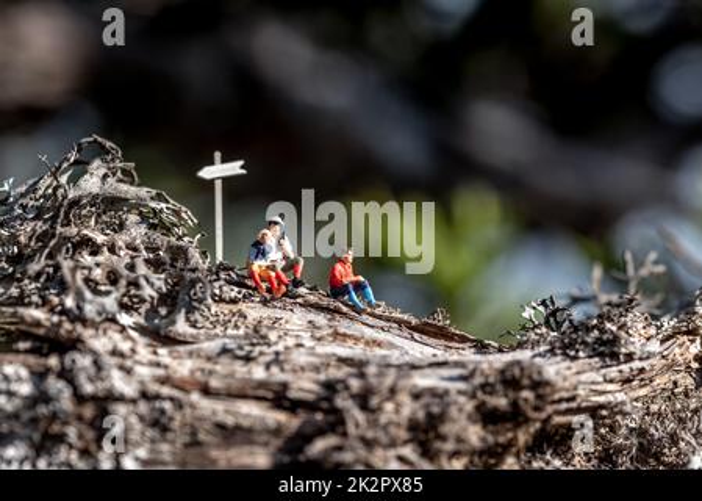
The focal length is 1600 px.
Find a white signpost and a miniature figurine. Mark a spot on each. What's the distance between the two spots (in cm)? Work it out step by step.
White signpost: pixel (218, 194), depth ≈ 32.1 cm
Miniature figurine: pixel (285, 252), depth ≈ 31.3 cm
Difference across the image ≈ 1.8 cm
Depth difference = 32.1 - 31.3 = 0.8 cm
Distance = √(difference across the image² + depth difference²) = √(1.8² + 0.8²) = 2.0 cm
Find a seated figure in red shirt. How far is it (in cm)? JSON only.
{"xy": [349, 282], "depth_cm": 31.5}
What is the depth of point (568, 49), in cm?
34.0
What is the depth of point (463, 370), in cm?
26.6
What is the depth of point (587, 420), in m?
0.28
